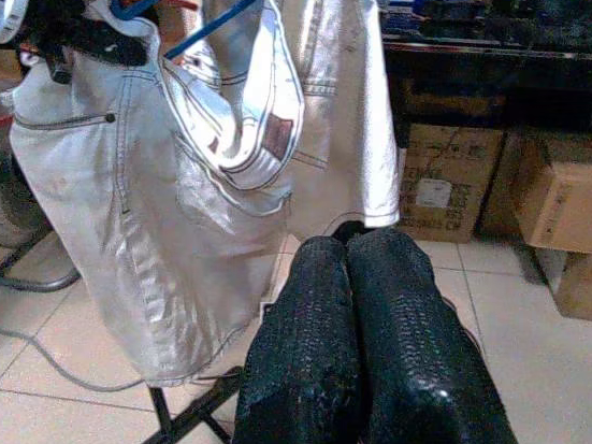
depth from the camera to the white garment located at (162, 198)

42.0 cm.

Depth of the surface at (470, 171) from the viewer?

121.3 cm.

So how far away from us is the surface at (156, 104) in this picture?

37.9 cm.

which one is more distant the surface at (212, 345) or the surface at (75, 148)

The surface at (212, 345).

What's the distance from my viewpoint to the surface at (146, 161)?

39.6 cm.

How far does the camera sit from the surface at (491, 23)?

89.4 cm.

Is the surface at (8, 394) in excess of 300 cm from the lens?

No.

